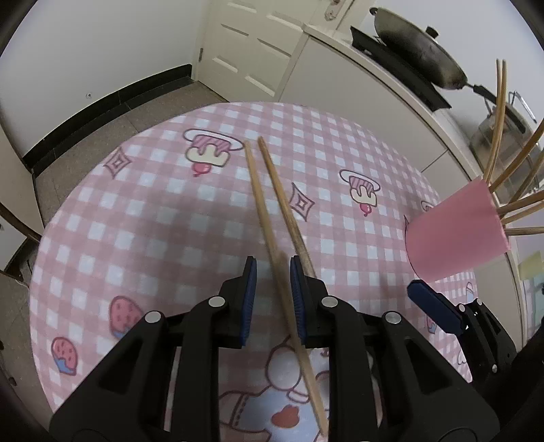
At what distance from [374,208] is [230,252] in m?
0.148

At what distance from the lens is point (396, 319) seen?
62mm

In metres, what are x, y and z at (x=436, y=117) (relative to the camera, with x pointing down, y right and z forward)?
(-0.194, 0.341, 0.311)

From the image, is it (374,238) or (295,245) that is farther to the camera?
(374,238)

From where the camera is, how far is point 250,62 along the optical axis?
975 mm

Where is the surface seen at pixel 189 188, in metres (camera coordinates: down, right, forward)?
(-0.016, -0.060, 0.143)

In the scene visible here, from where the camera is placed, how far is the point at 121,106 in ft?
3.186

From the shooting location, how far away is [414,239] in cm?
18.2

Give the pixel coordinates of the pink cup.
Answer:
[456,234]

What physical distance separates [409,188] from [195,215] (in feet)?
0.856

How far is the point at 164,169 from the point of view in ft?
0.468

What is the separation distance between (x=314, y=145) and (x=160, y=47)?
140.2 centimetres

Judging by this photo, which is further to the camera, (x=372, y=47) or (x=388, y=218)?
(x=372, y=47)

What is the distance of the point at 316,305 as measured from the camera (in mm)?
79

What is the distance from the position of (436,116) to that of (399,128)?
104 mm

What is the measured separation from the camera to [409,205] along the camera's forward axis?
224mm

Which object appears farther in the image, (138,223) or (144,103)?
(144,103)

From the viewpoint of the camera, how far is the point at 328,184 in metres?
0.190
